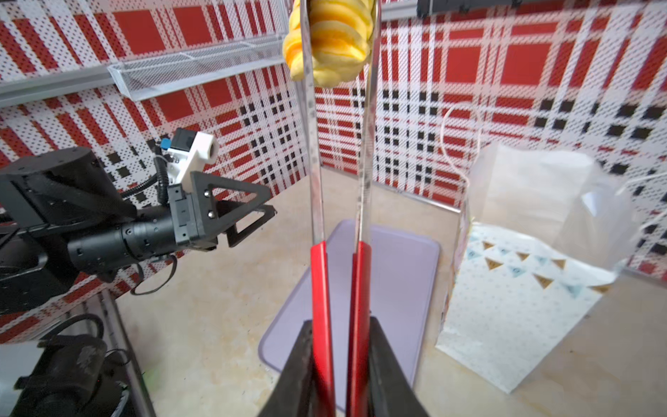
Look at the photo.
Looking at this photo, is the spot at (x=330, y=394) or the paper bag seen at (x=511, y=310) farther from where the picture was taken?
paper bag seen at (x=511, y=310)
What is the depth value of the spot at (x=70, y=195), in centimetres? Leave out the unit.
21.7
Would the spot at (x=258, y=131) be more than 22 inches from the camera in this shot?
yes
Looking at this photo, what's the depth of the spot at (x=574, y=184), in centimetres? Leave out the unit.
32.2
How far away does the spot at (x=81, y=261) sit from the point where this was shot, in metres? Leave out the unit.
0.253
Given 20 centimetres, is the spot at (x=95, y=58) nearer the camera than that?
no
